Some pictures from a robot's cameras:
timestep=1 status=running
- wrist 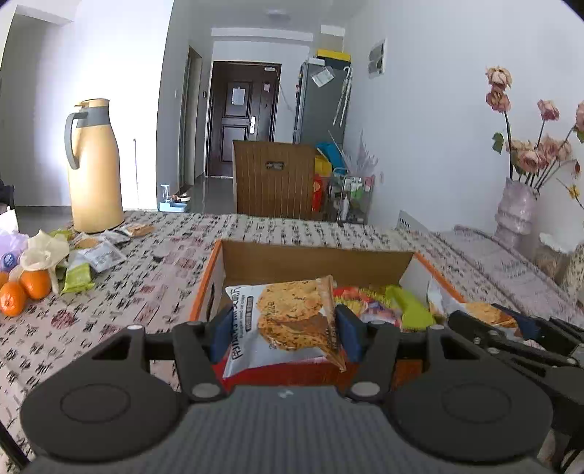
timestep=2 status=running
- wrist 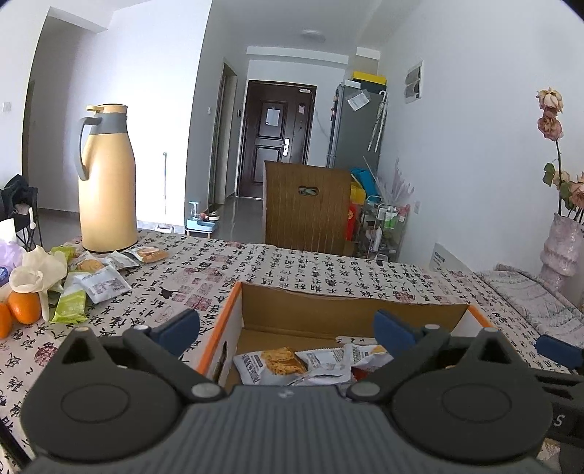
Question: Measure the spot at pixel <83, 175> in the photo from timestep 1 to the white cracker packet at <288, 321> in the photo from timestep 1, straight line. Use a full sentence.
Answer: A straight line from the spot at pixel <83, 175> in the photo from timestep 1 to the white cracker packet at <288, 321> in the photo from timestep 1 would be 58 cm long.

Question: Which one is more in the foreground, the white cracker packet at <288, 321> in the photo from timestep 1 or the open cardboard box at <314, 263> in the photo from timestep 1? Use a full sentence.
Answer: Looking at the white cracker packet at <288, 321> in the photo from timestep 1 and the open cardboard box at <314, 263> in the photo from timestep 1, what sits nearer the lens is the white cracker packet.

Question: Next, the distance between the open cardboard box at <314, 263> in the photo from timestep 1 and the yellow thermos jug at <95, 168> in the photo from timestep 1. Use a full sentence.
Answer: The distance of the open cardboard box at <314, 263> in the photo from timestep 1 from the yellow thermos jug at <95, 168> in the photo from timestep 1 is about 50 cm.

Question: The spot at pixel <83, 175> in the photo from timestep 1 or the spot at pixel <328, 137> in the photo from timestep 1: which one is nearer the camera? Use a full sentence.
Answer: Comparing how far the spot at pixel <83, 175> in the photo from timestep 1 and the spot at pixel <328, 137> in the photo from timestep 1 are from the camera, the nearer is the spot at pixel <83, 175> in the photo from timestep 1.

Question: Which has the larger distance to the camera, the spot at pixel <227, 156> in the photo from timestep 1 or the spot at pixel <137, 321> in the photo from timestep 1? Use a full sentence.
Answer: Of the pair the spot at pixel <227, 156> in the photo from timestep 1 and the spot at pixel <137, 321> in the photo from timestep 1, the one farther out is the spot at pixel <227, 156> in the photo from timestep 1.

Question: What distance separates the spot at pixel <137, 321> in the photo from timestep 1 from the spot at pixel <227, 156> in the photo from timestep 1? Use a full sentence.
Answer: The actual distance between the spot at pixel <137, 321> in the photo from timestep 1 and the spot at pixel <227, 156> in the photo from timestep 1 is close to 457 cm.

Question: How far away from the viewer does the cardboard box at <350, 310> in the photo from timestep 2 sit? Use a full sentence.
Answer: Relative to the camera, the cardboard box at <350, 310> in the photo from timestep 2 sits at a depth of 32 cm.

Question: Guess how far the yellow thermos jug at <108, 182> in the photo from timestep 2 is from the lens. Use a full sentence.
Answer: From where the picture was taken, the yellow thermos jug at <108, 182> in the photo from timestep 2 is about 45 cm away.

